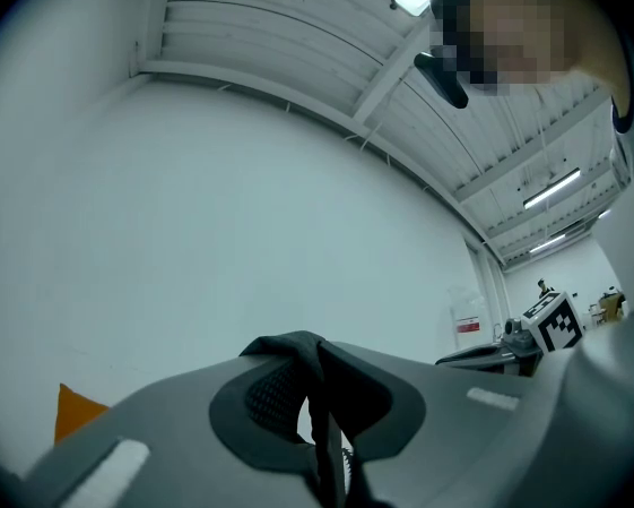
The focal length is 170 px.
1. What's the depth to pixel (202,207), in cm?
55.3
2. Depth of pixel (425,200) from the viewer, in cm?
171.3
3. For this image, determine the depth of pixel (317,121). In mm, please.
1278
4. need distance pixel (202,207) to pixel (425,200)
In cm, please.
204.7
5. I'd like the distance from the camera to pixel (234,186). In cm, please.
65.7
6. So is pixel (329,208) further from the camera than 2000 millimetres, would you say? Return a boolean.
false
